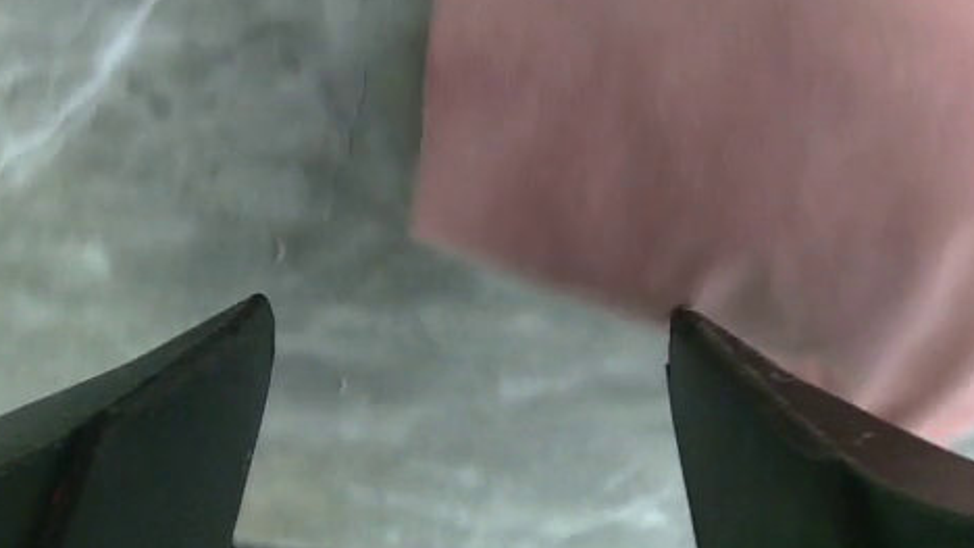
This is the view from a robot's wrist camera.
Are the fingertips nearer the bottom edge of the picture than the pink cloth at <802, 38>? Yes
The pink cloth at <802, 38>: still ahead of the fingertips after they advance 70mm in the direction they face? No
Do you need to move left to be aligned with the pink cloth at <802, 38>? No
